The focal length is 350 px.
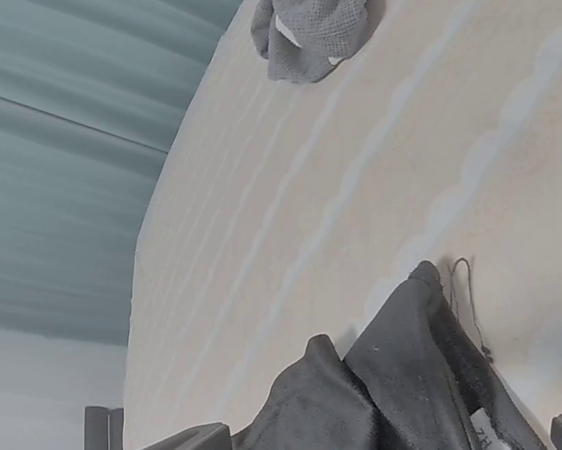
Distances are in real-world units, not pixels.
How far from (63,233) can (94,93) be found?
32.43 inches

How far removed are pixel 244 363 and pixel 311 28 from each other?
10.92 inches

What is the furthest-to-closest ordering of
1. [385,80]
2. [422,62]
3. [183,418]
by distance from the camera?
[183,418]
[385,80]
[422,62]

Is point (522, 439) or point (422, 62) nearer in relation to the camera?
point (522, 439)

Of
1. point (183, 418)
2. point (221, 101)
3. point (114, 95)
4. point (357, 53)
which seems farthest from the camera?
point (114, 95)

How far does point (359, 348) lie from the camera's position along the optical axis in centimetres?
15.7

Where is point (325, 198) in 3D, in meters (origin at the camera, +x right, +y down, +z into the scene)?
(0.030, -0.018, 0.241)

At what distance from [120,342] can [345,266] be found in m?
2.826

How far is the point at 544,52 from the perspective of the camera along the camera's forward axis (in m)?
0.116

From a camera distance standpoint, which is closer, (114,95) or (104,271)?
(114,95)

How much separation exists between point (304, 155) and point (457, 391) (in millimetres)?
221

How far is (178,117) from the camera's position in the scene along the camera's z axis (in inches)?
61.88

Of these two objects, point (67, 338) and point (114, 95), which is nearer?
point (114, 95)

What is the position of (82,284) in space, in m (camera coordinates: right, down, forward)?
(-1.260, 0.346, 2.152)

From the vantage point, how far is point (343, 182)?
0.227 m

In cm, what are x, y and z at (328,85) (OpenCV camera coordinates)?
(3.6, -11.9, 29.1)

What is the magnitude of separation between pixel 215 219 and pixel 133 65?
48.72 inches

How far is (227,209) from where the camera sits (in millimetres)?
451

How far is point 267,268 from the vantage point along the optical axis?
11.70 inches

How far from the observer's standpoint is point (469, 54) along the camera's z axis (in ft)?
0.512

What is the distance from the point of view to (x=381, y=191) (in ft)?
0.628

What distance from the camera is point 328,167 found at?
0.822 feet

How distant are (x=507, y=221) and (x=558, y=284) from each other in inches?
1.31
